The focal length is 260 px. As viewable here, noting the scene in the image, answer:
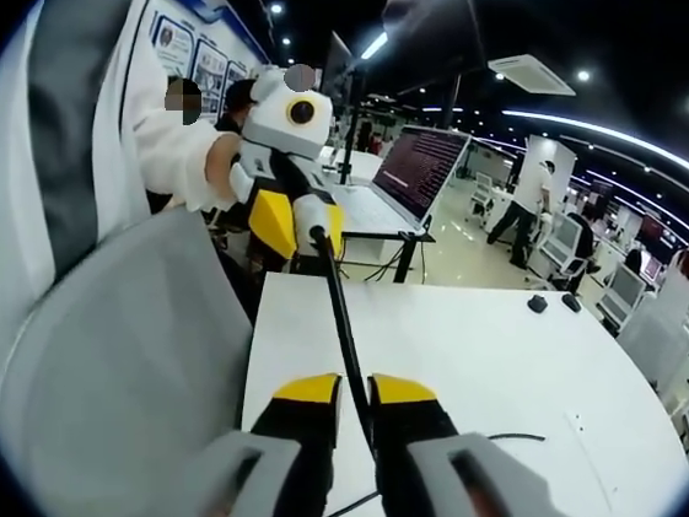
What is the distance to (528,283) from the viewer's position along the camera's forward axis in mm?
2570

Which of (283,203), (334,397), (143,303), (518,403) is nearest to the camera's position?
(334,397)

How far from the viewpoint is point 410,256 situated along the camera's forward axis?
76.0 centimetres

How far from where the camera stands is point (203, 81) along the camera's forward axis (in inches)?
75.56

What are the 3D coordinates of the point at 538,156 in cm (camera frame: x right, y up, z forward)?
(421.7, 227.0, 416.4)

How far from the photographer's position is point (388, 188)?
0.715m

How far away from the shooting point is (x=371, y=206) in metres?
0.658

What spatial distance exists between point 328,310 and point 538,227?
141.33 inches

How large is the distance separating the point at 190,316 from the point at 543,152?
21.012 ft

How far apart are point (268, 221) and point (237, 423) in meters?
0.317

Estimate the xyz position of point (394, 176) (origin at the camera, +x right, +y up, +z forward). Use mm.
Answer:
(142, 235, 702)

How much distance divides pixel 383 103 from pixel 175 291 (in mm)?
5319

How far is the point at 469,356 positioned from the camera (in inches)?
17.53

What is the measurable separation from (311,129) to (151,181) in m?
0.227

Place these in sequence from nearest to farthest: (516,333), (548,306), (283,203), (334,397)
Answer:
(334,397) < (283,203) < (516,333) < (548,306)

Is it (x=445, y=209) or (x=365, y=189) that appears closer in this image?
(x=365, y=189)

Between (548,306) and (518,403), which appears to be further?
(548,306)

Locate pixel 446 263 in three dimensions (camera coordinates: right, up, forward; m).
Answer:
(1.114, -0.053, 2.681)

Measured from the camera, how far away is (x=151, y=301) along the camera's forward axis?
22.6 centimetres

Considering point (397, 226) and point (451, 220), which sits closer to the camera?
point (397, 226)

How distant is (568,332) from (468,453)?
85.0cm

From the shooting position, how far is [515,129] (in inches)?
169.17

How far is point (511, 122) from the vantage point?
4.191 metres
